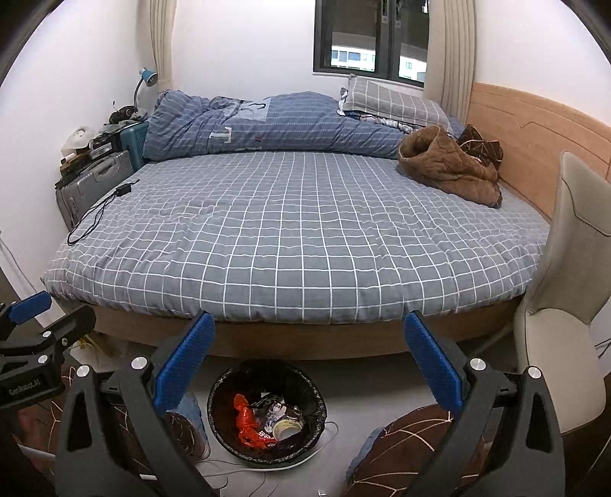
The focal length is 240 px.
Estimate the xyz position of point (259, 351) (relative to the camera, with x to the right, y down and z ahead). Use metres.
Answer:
(-0.125, 0.248, 0.527)

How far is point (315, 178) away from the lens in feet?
2.758

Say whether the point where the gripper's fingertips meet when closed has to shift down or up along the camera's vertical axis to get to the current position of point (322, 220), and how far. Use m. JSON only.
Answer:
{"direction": "up", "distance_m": 0.108}

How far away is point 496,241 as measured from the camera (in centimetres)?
52.5

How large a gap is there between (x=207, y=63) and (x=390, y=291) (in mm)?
1649

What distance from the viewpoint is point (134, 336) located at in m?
0.518

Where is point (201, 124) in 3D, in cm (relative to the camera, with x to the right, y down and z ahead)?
(-58.4, -66.4, 103.3)

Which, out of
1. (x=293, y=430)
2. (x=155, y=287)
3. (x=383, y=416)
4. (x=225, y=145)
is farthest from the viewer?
(x=225, y=145)

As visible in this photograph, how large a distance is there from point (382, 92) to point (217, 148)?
0.982 metres

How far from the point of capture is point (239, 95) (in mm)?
1227

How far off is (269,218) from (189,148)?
850 millimetres

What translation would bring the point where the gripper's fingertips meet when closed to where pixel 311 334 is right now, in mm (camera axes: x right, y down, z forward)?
(0, 143, 349)

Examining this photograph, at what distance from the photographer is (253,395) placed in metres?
0.593

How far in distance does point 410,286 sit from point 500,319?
16.73 inches

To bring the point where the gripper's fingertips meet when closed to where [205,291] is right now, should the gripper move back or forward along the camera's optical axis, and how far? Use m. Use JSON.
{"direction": "forward", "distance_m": 0.277}

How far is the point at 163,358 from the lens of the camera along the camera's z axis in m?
0.070

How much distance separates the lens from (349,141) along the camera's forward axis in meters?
1.082

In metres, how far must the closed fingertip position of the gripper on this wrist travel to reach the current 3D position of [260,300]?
0.301

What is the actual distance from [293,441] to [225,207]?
25.08 inches

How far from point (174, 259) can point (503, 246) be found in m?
0.838

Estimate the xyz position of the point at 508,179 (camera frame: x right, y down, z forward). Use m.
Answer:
(1.069, -0.381, 0.904)

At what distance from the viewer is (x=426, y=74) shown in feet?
3.668

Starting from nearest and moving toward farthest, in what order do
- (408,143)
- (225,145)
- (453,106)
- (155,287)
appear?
1. (155,287)
2. (408,143)
3. (225,145)
4. (453,106)

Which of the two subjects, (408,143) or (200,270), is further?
(408,143)

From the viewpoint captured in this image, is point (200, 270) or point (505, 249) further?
point (505, 249)

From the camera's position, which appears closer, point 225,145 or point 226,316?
point 226,316

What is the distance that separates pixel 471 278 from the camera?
1.437 ft
